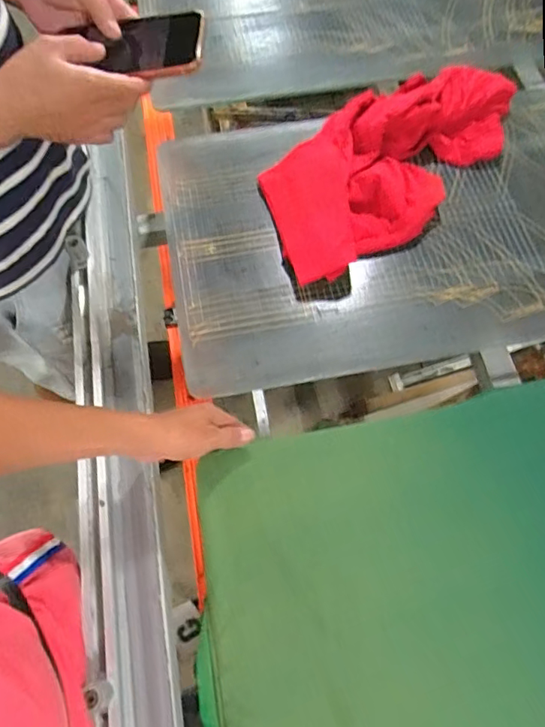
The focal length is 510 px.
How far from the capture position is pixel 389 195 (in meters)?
0.731

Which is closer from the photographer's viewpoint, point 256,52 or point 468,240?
point 468,240

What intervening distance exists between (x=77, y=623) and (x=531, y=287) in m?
0.677

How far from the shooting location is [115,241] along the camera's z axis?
74.9cm

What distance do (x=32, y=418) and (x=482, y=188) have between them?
685mm

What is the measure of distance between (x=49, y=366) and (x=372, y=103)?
0.645 metres

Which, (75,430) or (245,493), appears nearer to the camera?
(75,430)

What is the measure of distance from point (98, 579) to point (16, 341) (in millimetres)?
367

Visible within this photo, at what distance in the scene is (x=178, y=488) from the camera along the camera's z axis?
1.330m

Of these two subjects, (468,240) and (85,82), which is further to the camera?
(468,240)

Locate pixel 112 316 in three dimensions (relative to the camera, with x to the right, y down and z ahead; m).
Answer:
(-0.211, -0.062, 0.678)

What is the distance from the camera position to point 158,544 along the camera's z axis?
1.888ft

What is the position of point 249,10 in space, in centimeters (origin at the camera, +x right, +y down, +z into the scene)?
(-4.3, -65.7, 95.7)

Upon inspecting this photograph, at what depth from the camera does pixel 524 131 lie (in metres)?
0.798

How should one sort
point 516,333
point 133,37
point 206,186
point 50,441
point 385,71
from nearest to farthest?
point 50,441, point 133,37, point 516,333, point 206,186, point 385,71

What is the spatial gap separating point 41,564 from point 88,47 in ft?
1.619

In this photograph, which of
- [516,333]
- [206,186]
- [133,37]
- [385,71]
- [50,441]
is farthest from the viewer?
[385,71]

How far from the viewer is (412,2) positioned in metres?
0.945

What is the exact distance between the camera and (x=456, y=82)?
78.1cm

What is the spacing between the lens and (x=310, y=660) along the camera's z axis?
0.531m

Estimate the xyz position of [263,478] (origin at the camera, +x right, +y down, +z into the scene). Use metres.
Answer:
(-0.011, 0.134, 0.600)

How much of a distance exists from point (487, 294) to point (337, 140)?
315 millimetres

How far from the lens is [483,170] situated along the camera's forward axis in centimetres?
77.1
